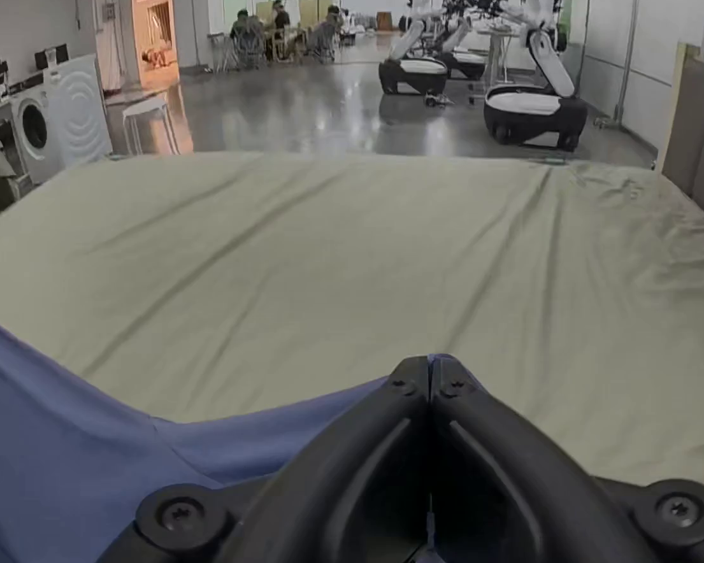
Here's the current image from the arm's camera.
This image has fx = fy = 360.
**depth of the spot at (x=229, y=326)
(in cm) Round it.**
46 cm

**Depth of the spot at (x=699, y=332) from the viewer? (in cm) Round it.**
33 cm

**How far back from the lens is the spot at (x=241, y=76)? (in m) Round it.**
5.48 m

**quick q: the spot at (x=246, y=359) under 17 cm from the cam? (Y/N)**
N

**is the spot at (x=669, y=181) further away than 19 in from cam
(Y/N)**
Y

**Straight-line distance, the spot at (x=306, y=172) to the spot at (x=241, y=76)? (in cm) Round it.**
597 cm

